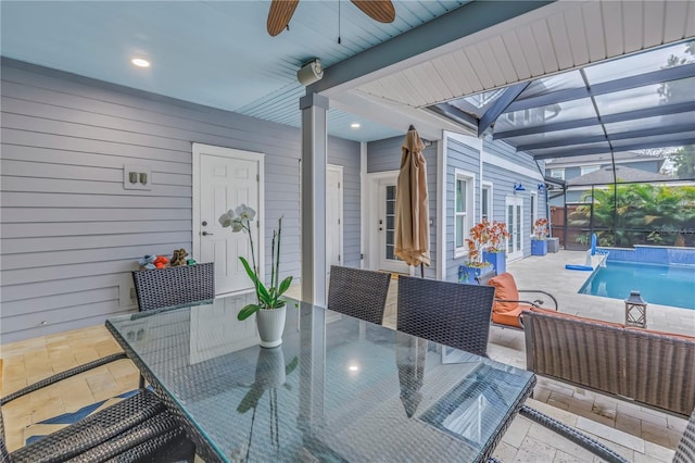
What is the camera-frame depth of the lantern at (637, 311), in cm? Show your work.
Edges: (636, 290), (635, 327)
Physical span parallel to the image plane ≈ 37.9 cm
Span in the image = √((636 − 635)² + (327 − 290)²) = 37 px
Focal length ≈ 320 px
Depth = focal length × physical span ÷ span in the image = 320 × 37.9 ÷ 37 = 327.8 cm
